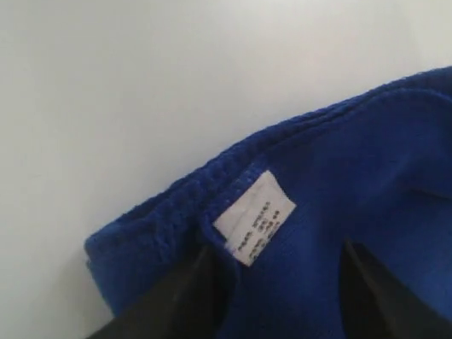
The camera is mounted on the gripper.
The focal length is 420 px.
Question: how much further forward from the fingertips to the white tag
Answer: 15 mm.

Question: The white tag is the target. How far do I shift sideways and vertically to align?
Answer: 7 mm to the left and 9 mm up to line up with the white tag.

